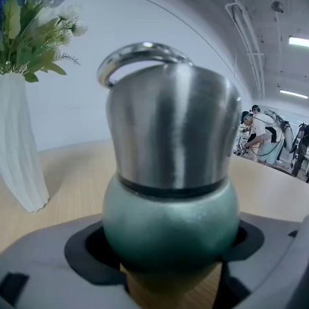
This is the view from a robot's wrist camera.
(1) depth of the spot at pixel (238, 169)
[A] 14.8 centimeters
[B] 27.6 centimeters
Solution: [B]
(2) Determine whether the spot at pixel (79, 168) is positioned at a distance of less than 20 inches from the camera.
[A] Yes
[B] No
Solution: [A]
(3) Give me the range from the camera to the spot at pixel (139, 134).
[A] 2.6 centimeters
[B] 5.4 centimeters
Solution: [B]
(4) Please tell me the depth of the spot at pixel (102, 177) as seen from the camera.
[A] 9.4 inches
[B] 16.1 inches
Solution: [A]
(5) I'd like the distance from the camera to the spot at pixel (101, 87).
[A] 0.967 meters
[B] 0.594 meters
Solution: [B]
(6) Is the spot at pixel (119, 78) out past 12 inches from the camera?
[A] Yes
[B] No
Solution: [A]
